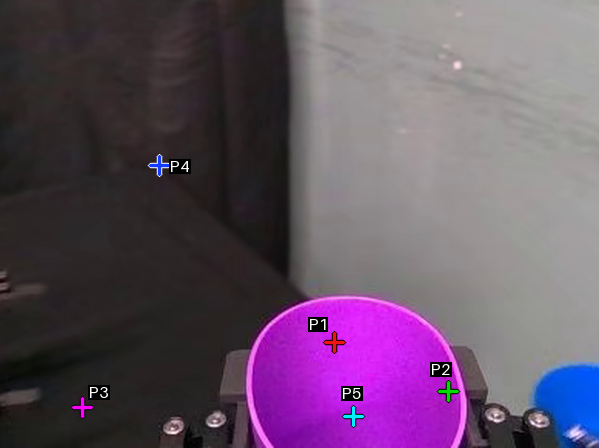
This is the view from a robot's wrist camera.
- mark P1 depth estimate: 169 millimeters.
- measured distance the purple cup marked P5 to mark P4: 782 millimeters.
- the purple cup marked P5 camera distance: 175 millimeters.
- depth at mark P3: 487 millimeters.
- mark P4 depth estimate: 910 millimeters.
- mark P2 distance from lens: 153 millimeters.
